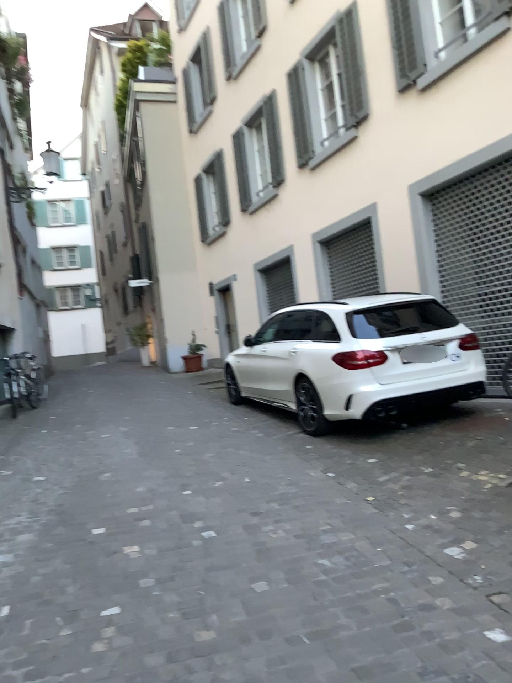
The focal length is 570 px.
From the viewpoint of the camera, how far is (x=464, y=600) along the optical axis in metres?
2.60

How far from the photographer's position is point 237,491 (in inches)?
173

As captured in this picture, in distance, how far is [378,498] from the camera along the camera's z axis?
399cm

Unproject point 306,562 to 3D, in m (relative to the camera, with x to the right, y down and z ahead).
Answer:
(0.28, 1.24, 3.09)

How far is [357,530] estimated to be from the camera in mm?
3480

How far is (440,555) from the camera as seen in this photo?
3.07 m

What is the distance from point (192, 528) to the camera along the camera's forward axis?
3705 mm

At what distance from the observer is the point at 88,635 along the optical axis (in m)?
2.56

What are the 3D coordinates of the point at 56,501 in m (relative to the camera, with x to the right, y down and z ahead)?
(-1.56, 1.31, 4.46)

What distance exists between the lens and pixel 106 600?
285cm

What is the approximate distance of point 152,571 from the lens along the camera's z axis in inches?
123

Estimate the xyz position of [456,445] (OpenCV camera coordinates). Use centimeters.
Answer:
(169, 93, 477)

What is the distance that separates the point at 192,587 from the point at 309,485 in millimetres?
1671

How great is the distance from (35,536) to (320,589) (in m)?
2.04
